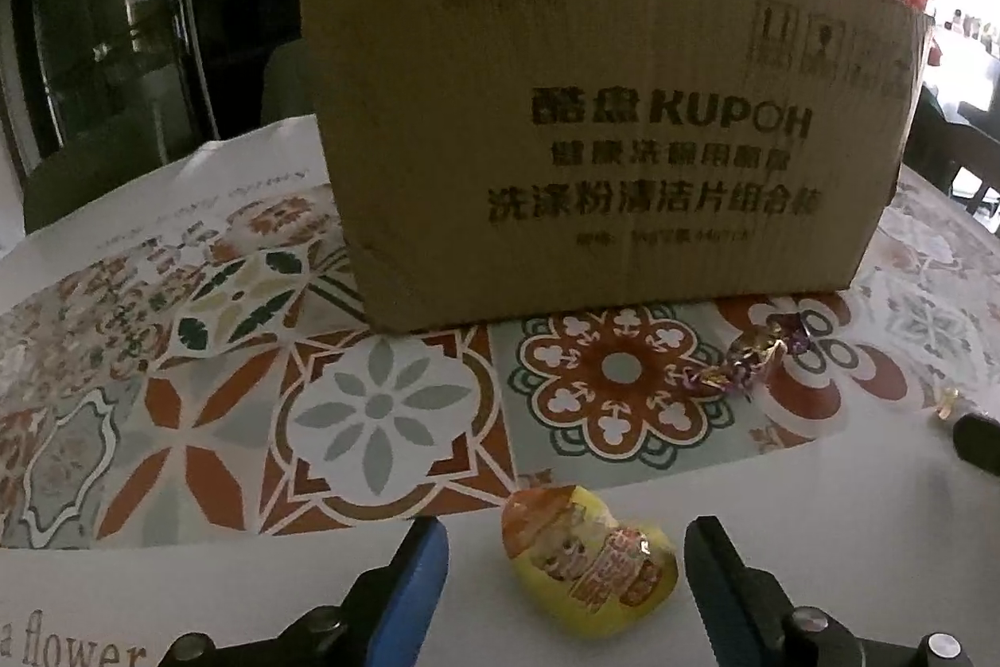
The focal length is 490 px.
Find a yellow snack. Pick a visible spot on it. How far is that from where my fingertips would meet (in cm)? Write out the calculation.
Where the fingertips would meet: at (564, 527), depth ≈ 13.1 cm
Yellow snack: at (595, 572), depth ≈ 11.2 cm
Ahead = object depth − fingertip depth = 11.2 − 13.1 = -1.9 cm
Right of the fingertips ≈ 0.8 cm
Down from the fingertips ≈ 0.7 cm
Straight-line distance = √(ahead² + right² + down²) = √((-1.9)² + 0.8² + 0.7²) = 2.2 cm
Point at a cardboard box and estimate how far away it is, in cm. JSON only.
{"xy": [560, 115], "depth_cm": 13.2}
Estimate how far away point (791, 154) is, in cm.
15.3
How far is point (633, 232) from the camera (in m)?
0.171
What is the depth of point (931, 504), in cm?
14.0
